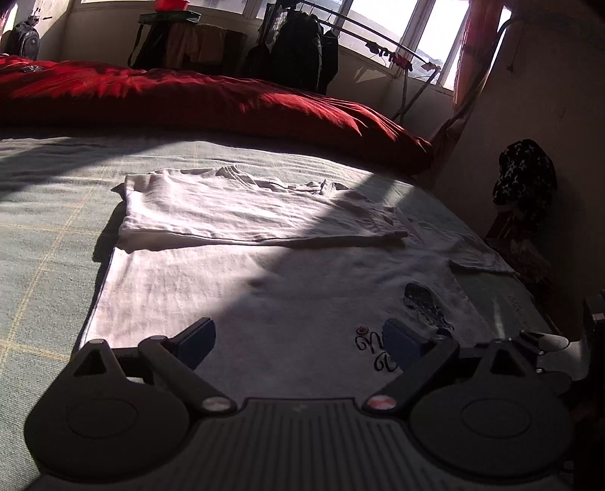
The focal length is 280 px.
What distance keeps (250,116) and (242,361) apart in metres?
0.610

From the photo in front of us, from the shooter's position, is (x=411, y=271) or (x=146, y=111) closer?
(x=411, y=271)

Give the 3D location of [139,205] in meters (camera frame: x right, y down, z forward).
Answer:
(-0.190, -0.059, 0.293)

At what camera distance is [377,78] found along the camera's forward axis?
238.2cm

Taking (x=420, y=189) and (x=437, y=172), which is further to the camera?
(x=437, y=172)

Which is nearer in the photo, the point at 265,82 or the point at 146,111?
the point at 146,111

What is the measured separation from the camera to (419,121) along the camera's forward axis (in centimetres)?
211.2

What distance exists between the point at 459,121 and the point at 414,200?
1.548 metres

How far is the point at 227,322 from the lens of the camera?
0.718 ft

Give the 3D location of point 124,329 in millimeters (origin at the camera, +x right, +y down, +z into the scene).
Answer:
(-130, 55, 176)

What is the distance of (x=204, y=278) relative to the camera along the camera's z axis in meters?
0.246

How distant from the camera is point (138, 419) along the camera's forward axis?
49 millimetres

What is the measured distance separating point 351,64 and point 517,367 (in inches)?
112.94

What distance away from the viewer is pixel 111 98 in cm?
47.0

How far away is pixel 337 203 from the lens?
462 millimetres

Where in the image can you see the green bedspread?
(49, 212)

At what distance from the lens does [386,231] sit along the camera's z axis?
42.2cm

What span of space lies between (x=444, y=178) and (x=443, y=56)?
129.6cm
